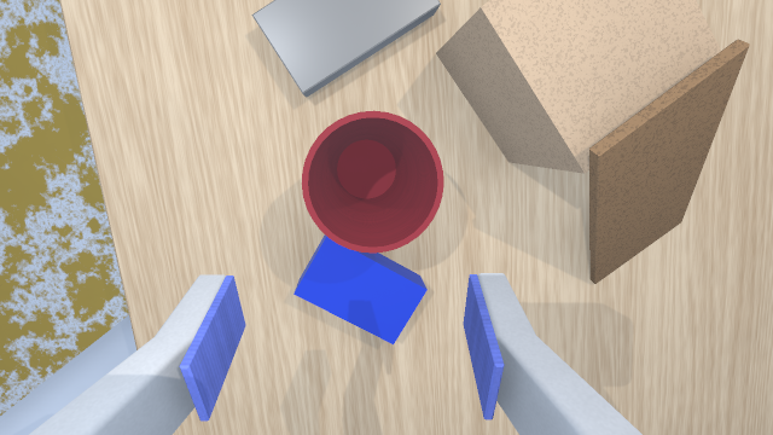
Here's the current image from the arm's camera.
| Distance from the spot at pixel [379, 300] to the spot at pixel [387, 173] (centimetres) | 8.8 |
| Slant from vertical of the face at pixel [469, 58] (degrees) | 0 |
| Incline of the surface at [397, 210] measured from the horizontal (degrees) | 84 |
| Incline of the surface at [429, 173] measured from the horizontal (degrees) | 84 |
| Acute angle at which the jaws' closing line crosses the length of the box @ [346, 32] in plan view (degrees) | 32 |
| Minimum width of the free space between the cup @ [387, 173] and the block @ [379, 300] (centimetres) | 2.2 |
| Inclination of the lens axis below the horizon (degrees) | 78 |
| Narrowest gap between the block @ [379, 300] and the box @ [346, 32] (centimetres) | 9.1 |
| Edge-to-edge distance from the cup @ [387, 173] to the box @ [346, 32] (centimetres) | 3.7 |
